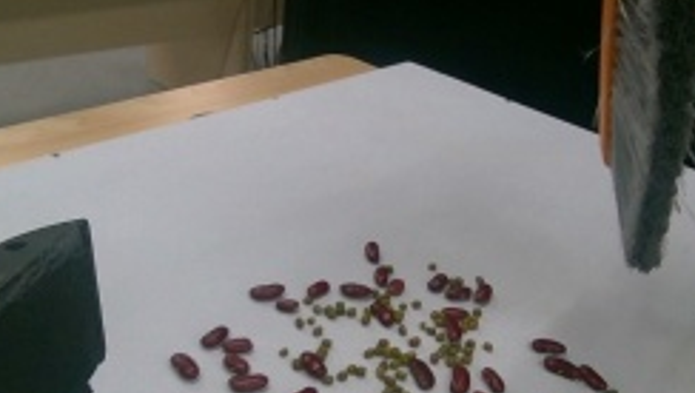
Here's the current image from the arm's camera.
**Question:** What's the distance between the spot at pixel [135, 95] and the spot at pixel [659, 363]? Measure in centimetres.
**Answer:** approx. 160.7 centimetres

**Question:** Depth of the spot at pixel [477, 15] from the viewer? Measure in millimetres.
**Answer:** approx. 1061 millimetres

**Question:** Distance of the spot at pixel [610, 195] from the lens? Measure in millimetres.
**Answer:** approx. 466 millimetres

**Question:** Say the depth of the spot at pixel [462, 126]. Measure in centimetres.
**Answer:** approx. 55.4 centimetres

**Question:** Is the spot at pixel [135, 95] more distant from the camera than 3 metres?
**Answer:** no

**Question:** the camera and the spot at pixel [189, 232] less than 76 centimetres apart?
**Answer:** yes

